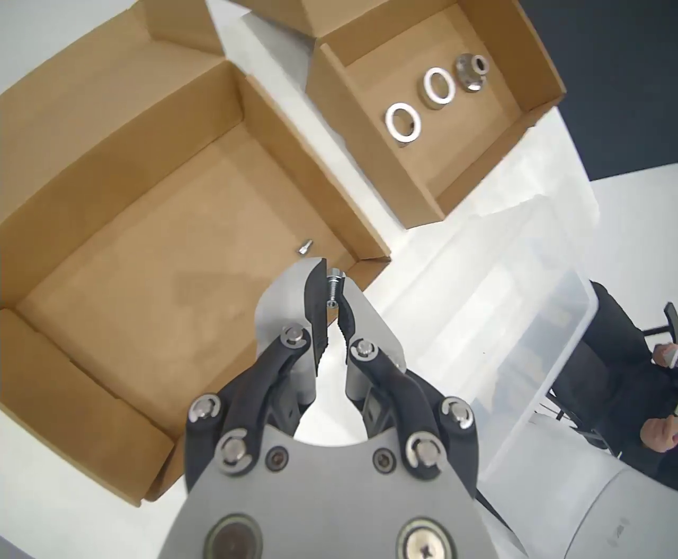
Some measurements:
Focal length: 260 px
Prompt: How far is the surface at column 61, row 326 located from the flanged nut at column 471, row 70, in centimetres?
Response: I get 58.1 cm.

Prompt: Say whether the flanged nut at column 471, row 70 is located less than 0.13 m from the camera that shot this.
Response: Nope

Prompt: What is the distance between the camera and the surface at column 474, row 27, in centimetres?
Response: Estimated at 35.5 cm.

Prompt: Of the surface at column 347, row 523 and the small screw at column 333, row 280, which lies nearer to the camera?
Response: I'd say the surface at column 347, row 523.

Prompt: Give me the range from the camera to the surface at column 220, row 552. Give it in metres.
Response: Its depth is about 0.044 m.

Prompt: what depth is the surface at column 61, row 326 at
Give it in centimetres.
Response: It's roughly 22.5 cm from the lens.

